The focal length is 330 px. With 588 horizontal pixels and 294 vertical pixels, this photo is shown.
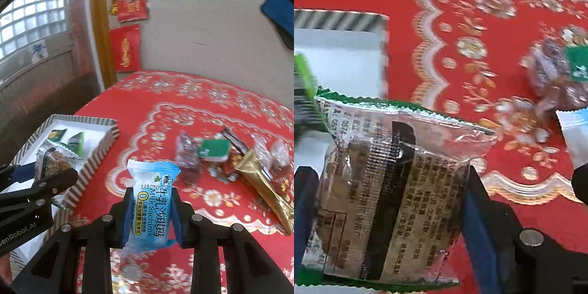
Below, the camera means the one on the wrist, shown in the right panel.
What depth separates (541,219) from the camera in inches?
8.75

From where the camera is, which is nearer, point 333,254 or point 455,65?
point 333,254

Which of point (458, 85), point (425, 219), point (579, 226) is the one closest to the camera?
point (425, 219)

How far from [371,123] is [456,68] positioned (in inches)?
7.22

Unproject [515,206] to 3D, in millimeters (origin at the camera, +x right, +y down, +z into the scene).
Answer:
(52, 42, 223)

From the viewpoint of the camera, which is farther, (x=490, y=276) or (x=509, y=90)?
(x=509, y=90)

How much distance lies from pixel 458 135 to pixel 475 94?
0.521 ft

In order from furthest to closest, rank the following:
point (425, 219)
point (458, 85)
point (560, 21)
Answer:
point (560, 21) → point (458, 85) → point (425, 219)

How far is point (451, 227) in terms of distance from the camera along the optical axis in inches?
4.30

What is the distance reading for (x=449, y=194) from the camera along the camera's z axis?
107 mm

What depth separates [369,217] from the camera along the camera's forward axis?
10.0 centimetres

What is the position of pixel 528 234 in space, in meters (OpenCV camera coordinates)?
(0.024, 0.024, 0.088)

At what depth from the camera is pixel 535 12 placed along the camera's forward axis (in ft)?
1.126

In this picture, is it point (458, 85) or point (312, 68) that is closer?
point (312, 68)

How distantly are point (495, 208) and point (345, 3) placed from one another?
0.261 m

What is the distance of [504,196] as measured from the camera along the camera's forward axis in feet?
0.737

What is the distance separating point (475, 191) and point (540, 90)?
179 mm

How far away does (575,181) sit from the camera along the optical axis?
0.153 m

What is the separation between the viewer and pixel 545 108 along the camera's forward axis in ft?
0.830

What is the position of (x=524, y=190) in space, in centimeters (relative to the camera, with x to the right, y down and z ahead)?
(5.9, 3.2, 23.1)

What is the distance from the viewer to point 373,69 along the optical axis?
0.804 feet

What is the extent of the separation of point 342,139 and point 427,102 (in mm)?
156

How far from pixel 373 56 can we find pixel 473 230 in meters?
0.190
